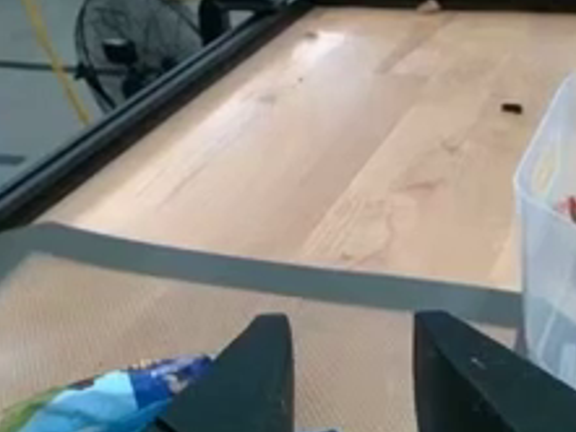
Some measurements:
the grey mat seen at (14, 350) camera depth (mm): 385
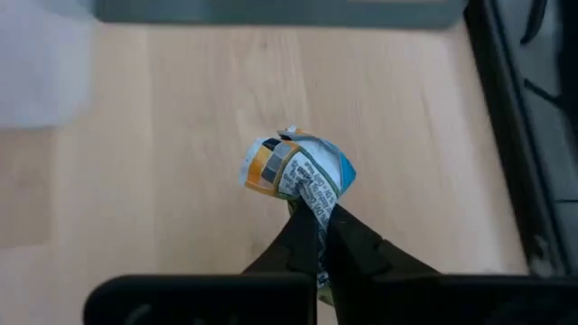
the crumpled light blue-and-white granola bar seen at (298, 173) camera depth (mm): 98
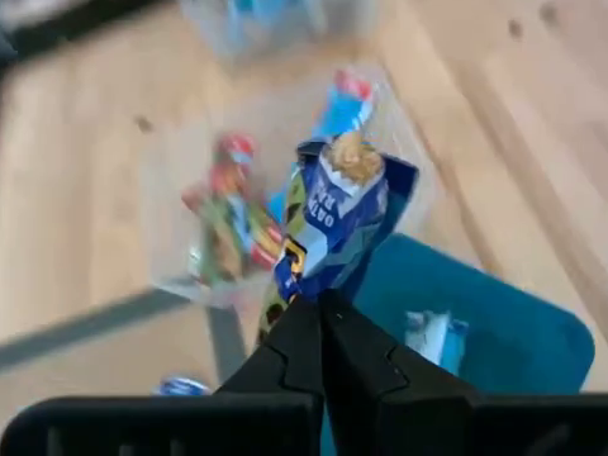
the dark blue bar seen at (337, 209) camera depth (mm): 96
